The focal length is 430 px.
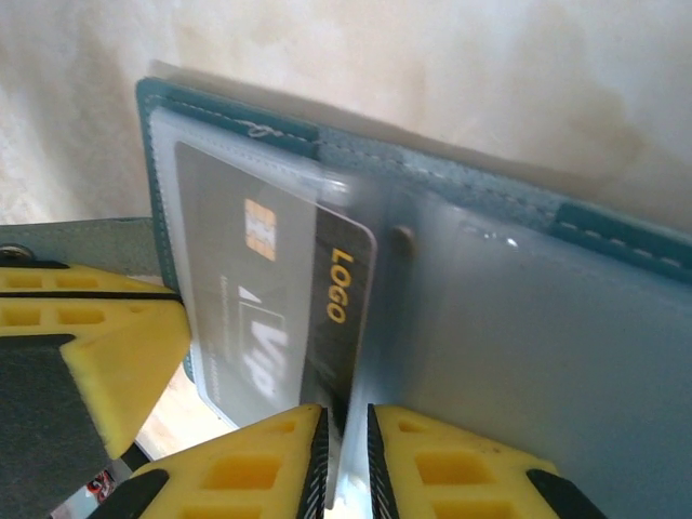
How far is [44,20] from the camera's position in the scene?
12.8 centimetres

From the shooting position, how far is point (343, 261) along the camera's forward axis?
7.2 centimetres

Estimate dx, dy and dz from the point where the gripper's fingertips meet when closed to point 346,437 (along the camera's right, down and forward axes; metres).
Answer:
(-0.001, 0.003, 0.001)

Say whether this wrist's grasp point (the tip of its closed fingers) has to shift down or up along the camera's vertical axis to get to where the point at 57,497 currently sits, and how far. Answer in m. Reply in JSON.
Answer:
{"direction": "down", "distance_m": 0.020}

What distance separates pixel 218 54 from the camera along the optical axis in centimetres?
9.0

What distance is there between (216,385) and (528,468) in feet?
0.303

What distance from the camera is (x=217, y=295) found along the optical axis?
0.348ft

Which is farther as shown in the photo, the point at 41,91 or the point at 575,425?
the point at 41,91

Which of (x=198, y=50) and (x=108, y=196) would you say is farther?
(x=108, y=196)

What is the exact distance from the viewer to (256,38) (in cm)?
8.2

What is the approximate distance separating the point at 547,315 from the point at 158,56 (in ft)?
0.338

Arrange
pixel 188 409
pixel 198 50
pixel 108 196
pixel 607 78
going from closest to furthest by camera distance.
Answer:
1. pixel 607 78
2. pixel 198 50
3. pixel 108 196
4. pixel 188 409

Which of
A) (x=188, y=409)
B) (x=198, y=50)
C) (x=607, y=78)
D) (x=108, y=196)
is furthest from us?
(x=188, y=409)

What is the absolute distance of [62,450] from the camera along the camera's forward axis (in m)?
0.095

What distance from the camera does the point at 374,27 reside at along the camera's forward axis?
0.067 meters

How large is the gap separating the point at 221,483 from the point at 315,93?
0.233ft

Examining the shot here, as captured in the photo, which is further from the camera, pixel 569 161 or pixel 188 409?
pixel 188 409

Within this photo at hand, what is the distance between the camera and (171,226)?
0.356 ft

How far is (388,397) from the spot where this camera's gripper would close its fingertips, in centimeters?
1.2

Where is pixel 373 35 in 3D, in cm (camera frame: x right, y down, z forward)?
(0.4, -3.7, 6.8)

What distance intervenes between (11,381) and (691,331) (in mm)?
116

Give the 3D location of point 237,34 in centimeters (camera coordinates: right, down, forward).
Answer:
(-2.2, -4.6, 8.5)

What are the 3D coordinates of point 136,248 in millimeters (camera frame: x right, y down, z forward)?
(-66, -5, 133)

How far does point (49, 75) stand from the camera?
0.140 meters

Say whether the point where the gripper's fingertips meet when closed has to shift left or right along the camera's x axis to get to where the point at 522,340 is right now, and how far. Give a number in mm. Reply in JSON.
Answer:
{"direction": "right", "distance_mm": 27}

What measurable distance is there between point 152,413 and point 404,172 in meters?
0.195
